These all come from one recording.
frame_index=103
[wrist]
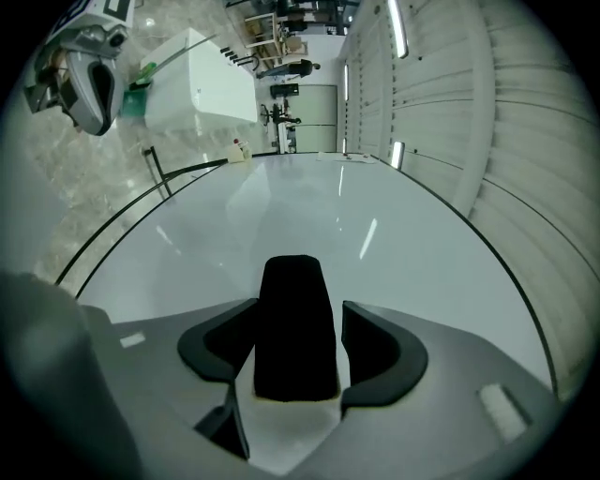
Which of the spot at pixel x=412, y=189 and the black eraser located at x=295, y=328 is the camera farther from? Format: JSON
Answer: {"answer": "spot at pixel x=412, y=189"}
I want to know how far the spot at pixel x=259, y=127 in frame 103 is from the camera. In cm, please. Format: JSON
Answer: {"answer_cm": 299.8}
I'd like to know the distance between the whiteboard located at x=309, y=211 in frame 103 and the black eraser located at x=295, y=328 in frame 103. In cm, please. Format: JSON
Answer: {"answer_cm": 16.5}
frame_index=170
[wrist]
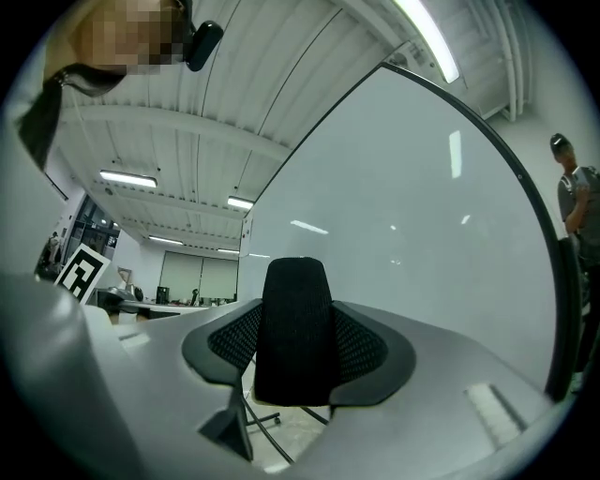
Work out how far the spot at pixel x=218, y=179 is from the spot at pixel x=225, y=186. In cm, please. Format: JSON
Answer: {"answer_cm": 17.8}
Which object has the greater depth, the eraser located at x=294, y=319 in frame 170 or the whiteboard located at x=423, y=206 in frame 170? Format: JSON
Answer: {"answer": "whiteboard"}
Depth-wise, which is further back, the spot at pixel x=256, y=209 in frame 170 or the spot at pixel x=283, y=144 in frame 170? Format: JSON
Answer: {"answer": "spot at pixel x=283, y=144 in frame 170"}
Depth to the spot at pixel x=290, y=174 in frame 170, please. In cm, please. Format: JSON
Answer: {"answer_cm": 49.7}
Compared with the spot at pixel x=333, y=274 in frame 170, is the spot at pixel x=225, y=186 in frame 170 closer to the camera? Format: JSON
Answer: {"answer": false}
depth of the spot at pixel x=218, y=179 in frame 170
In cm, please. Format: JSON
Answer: {"answer_cm": 200.4}
